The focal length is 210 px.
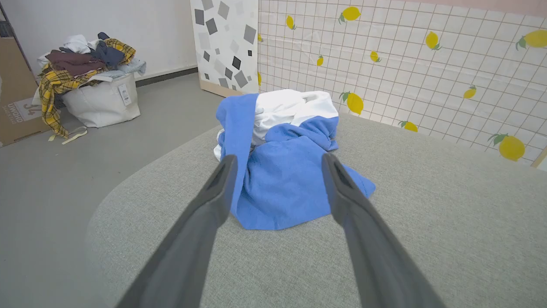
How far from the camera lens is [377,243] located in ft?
0.211

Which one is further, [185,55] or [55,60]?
[185,55]

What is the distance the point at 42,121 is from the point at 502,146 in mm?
2092

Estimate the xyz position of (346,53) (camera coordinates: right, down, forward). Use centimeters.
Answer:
(31.9, -44.3, 91.6)

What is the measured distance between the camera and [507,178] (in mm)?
336

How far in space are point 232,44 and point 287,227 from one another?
1251mm

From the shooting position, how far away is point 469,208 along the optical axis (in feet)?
0.910

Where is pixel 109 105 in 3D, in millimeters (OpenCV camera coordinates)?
(-859, -257, 1073)

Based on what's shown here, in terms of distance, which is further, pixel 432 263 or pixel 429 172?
pixel 429 172

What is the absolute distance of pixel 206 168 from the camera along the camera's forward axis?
0.342 metres

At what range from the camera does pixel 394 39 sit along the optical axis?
795 millimetres

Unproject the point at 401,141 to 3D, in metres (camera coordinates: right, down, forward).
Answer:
(0.253, -0.025, 0.417)

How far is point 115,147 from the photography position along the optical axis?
1.004 m

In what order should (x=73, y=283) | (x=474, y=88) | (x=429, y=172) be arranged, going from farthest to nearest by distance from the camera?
(x=474, y=88), (x=73, y=283), (x=429, y=172)

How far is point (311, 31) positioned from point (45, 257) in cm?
125.8

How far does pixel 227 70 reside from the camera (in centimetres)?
134.8

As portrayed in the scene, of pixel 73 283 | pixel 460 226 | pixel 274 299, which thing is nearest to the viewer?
pixel 274 299

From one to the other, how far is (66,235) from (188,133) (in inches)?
25.17

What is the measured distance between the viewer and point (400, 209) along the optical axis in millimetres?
275

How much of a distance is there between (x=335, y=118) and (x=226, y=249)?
0.878 ft

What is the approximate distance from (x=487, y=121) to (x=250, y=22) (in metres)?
1.132

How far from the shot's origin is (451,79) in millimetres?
758

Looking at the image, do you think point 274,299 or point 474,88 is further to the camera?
point 474,88
